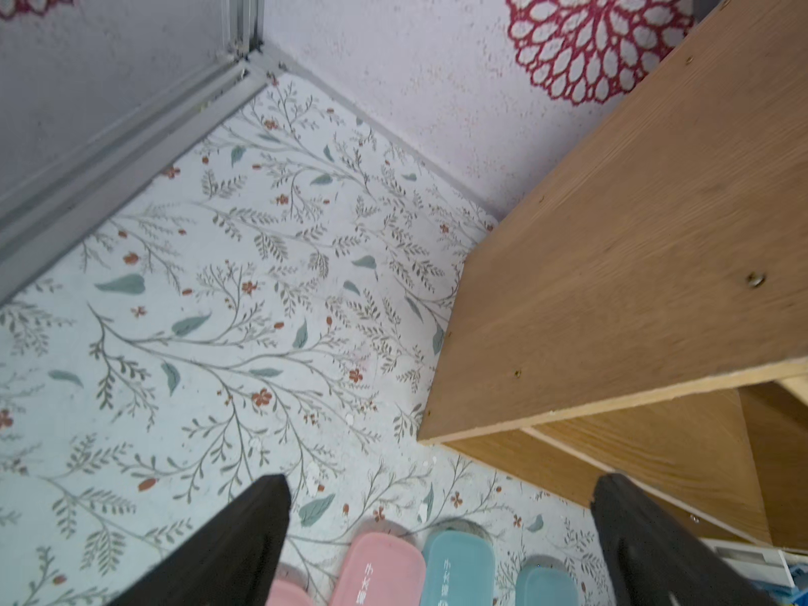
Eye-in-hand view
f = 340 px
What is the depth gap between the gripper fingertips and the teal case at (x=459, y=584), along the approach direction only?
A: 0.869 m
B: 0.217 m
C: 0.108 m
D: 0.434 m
C
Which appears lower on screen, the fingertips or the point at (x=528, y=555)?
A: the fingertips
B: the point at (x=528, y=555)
B
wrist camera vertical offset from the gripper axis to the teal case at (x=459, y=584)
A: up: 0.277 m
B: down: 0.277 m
B
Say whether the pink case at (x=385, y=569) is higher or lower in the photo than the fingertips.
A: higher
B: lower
B
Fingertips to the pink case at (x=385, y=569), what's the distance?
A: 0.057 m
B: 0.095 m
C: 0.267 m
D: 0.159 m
C
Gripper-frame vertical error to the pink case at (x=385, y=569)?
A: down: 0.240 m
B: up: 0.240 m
A
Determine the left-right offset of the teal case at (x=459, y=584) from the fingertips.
Right: 0.008 m.
